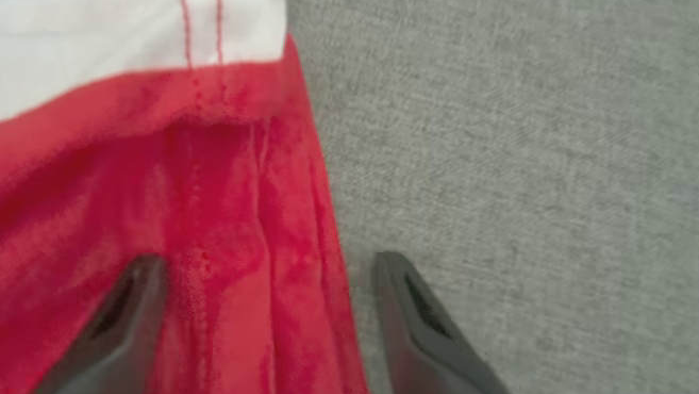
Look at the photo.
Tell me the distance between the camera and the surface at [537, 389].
The surface at [537, 389] sits about 10.2 cm away.
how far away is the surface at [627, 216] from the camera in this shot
Roughly 11.9 cm from the viewpoint.
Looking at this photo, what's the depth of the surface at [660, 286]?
Roughly 11.5 cm from the viewpoint.
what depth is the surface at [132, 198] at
Approximately 9.7 cm.
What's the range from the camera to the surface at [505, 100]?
Depth: 12.2 cm.
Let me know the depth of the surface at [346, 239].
Roughly 10.2 cm from the viewpoint.
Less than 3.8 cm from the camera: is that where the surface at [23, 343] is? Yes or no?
no
